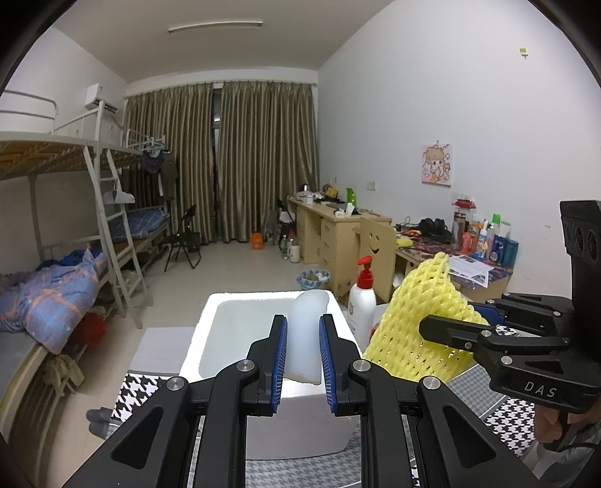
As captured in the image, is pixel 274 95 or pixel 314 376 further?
pixel 274 95

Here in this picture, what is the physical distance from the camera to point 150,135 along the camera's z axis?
2709mm

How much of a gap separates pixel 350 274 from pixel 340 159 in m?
1.693

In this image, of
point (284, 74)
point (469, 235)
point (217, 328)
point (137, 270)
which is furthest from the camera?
point (284, 74)

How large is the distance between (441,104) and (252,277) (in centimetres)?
242.2

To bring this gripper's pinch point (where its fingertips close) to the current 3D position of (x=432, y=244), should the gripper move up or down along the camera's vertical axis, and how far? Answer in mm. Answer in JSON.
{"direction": "up", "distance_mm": 129}

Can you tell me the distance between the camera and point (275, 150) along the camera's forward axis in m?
3.419

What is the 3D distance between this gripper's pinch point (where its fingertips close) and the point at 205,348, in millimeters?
139

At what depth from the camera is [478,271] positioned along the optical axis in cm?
80.6

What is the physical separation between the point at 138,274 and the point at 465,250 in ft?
8.072

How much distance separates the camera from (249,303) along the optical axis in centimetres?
30.5

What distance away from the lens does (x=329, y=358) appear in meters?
0.086

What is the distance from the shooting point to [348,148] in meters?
2.597

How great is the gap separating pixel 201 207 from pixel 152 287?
1.696m

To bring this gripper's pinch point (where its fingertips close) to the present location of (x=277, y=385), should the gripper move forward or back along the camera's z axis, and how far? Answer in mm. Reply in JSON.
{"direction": "back", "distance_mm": 56}

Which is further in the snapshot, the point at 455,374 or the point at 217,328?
the point at 217,328

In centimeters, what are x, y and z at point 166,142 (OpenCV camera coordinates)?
(-214.9, -187.8, 282.8)

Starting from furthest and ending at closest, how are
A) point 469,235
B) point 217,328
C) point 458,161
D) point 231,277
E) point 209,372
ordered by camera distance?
1. point 231,277
2. point 458,161
3. point 469,235
4. point 217,328
5. point 209,372

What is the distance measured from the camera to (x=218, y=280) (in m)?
2.395

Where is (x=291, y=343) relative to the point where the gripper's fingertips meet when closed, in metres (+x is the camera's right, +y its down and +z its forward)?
(-0.006, 0.009, -0.013)

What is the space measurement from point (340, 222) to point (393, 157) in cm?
80.1

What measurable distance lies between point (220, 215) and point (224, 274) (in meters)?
1.443

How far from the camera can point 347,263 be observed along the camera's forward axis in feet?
6.382

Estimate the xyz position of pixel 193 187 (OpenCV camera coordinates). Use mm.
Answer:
(-1726, -1164, 3236)

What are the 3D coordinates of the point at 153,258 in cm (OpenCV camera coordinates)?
(-200.0, -3.6, 263.5)

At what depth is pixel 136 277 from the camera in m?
1.715
